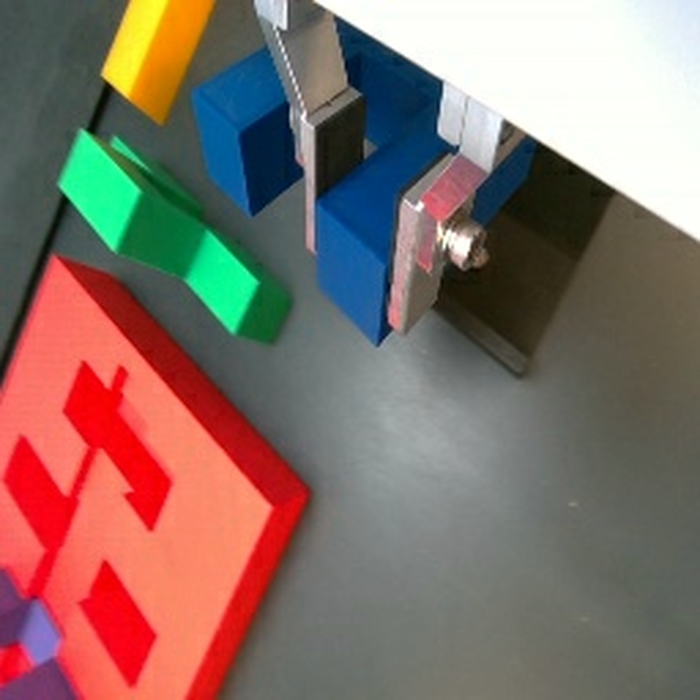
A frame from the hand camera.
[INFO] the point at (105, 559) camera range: 11.6 inches
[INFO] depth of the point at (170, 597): 10.3 inches
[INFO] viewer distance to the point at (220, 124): 7.0 inches
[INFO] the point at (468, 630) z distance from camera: 9.8 inches
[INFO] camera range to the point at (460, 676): 9.7 inches
